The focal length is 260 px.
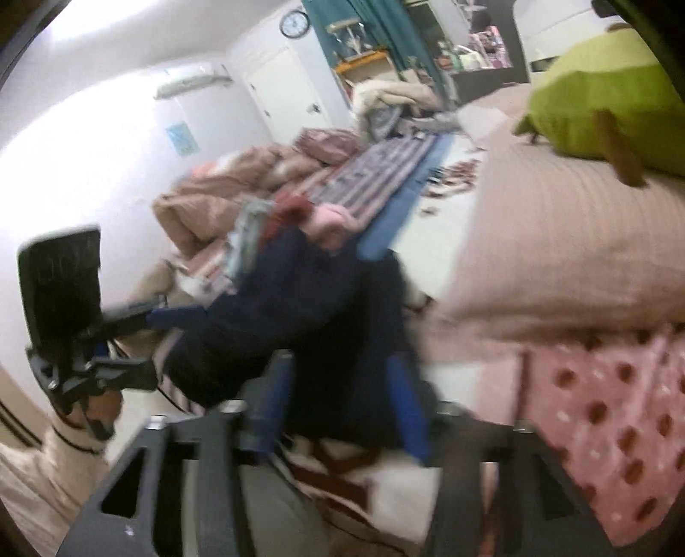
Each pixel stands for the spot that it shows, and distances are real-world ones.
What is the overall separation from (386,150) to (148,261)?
89.57 inches

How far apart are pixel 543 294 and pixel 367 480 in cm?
19.2

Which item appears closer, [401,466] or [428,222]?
[401,466]

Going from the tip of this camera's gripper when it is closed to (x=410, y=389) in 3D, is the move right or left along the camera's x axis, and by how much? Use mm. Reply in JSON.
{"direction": "right", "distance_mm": 25}

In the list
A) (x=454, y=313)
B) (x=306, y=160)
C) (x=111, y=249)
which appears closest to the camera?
(x=454, y=313)

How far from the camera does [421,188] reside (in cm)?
54.0

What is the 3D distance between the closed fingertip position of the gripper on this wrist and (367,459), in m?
0.107

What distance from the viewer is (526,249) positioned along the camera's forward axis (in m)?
0.169

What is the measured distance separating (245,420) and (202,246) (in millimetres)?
1025

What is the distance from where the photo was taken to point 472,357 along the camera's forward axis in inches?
7.69

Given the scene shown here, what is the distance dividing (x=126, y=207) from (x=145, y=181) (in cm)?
33.4

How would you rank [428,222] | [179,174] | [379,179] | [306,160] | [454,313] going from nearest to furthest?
1. [454,313]
2. [428,222]
3. [379,179]
4. [306,160]
5. [179,174]

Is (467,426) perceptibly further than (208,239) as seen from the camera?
No

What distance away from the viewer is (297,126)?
3023 mm

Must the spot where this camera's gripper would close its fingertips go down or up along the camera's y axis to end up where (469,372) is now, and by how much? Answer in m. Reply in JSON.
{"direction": "down", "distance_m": 0.029}

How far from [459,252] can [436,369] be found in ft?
0.583

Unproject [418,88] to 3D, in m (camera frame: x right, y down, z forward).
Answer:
(0.582, -1.444, 1.399)

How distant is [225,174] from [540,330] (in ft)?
3.729

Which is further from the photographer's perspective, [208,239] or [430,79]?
[430,79]

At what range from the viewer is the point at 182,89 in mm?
2006

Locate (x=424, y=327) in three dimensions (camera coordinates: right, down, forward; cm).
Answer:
(8.5, 3.5, 24.6)

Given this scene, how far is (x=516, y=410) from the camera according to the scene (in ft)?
0.458

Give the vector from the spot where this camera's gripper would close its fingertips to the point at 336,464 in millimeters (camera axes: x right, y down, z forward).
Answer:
(-1, 104, 53)

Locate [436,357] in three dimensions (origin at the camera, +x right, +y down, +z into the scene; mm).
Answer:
(87, 58, 216)

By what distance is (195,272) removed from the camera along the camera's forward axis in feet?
2.460

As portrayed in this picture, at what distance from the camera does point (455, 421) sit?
2.75 inches

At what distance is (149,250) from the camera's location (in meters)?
2.043
